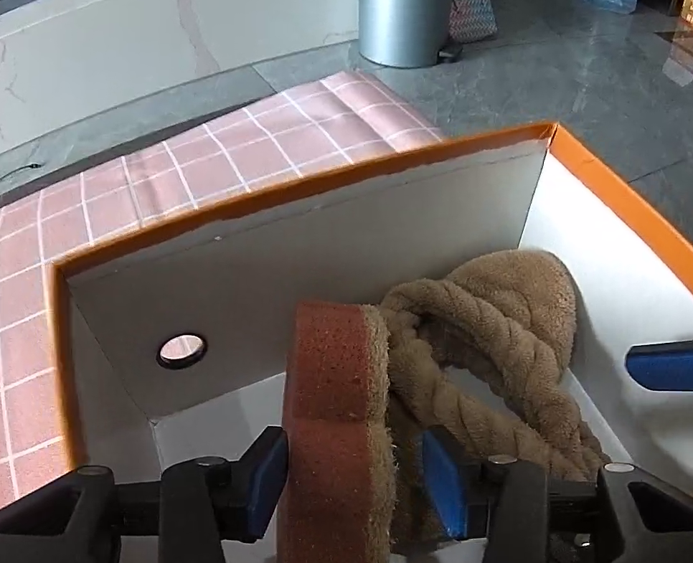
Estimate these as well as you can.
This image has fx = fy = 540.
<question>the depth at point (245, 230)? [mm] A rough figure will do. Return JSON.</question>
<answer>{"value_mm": 178}</answer>
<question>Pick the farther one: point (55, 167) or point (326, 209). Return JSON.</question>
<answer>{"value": "point (55, 167)"}</answer>
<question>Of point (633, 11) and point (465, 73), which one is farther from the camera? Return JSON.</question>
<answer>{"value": "point (633, 11)"}</answer>
